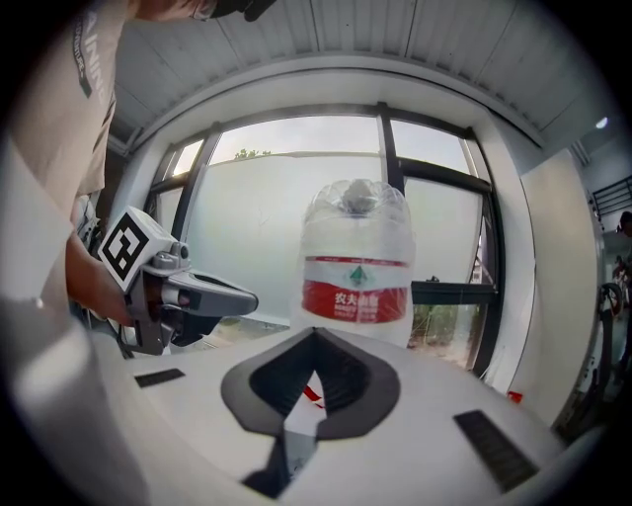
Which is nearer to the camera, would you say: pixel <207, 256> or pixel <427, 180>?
pixel <427, 180>
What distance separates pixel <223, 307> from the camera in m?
0.150 meters
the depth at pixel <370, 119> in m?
1.016 meters
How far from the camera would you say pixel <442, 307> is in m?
0.862 meters
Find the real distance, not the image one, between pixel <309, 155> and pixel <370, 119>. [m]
0.701 meters
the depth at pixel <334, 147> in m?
1.006 meters
